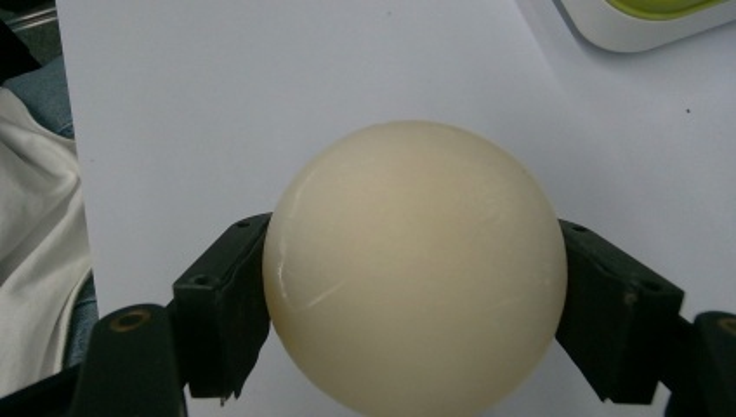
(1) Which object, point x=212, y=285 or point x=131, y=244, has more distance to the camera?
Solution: point x=131, y=244
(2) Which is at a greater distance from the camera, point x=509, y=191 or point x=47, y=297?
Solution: point x=47, y=297
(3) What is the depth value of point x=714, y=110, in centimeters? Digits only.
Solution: 15.6
